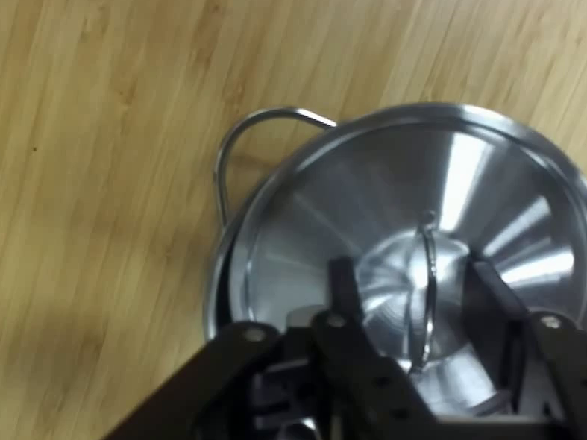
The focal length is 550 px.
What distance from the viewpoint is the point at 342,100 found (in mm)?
215

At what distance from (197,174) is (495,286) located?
121 mm

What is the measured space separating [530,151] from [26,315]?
0.20m

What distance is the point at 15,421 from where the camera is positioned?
23.2 centimetres

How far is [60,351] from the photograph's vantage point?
22.7cm

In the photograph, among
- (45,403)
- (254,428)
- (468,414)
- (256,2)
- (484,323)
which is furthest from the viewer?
(45,403)

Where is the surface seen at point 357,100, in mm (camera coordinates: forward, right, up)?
(215, 25, 47)

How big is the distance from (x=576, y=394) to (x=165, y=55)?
0.577 ft

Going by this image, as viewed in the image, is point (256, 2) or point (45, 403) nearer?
point (256, 2)

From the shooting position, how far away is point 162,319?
0.23 metres

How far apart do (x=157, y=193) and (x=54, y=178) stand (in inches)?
1.51

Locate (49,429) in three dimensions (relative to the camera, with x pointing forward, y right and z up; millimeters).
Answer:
(234, -103, -89)

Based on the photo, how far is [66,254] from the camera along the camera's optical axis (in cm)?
21.9

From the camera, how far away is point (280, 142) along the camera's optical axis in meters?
0.22

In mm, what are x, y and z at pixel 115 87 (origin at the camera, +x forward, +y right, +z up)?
(208, -66, 49)

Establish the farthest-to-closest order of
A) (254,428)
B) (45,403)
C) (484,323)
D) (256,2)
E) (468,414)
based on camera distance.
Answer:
(45,403) > (256,2) > (468,414) > (484,323) > (254,428)

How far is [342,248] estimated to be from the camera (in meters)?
0.17

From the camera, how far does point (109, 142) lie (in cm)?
21.2

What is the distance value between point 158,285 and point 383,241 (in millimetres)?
102

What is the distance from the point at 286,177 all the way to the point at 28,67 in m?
0.11

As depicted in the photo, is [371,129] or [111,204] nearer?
[371,129]

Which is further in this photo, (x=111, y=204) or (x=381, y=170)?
(x=111, y=204)

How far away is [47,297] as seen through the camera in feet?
0.73
